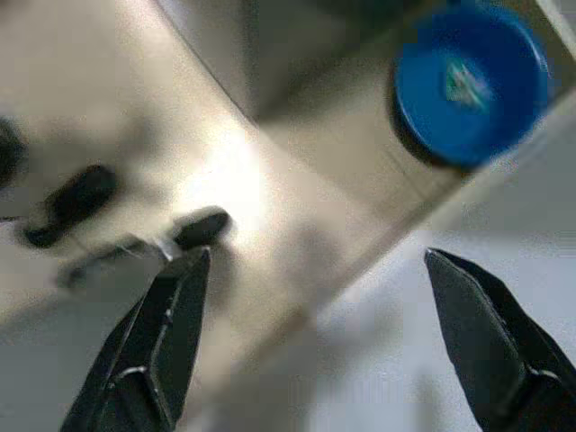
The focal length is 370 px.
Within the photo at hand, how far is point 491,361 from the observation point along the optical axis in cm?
7.9

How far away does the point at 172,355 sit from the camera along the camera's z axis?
0.252 feet

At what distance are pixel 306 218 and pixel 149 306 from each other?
638 millimetres

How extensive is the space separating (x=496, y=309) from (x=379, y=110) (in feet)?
2.314

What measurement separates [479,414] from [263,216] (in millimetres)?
627

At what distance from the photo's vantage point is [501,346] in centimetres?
7.5

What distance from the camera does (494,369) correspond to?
0.255 ft

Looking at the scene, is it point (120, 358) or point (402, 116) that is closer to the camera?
point (120, 358)

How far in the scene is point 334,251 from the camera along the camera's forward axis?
716mm

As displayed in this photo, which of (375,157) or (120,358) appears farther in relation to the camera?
(375,157)

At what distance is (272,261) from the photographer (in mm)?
704

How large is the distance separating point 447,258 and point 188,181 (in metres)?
0.646

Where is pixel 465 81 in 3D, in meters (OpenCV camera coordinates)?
(0.347, -0.255, 0.708)

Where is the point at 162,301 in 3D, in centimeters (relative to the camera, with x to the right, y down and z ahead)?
(-2.8, 2.0, 8.0)

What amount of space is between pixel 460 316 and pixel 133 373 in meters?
0.078

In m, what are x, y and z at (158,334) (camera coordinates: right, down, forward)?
(-0.026, 0.025, 0.074)

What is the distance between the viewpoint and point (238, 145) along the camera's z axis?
70.2 cm

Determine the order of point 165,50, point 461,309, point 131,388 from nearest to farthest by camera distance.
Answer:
point 131,388
point 461,309
point 165,50

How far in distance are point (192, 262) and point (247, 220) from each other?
606 mm

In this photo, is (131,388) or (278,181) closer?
(131,388)

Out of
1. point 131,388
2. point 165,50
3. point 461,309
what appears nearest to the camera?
point 131,388

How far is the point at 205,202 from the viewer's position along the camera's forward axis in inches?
27.28

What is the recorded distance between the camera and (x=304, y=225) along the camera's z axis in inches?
28.10
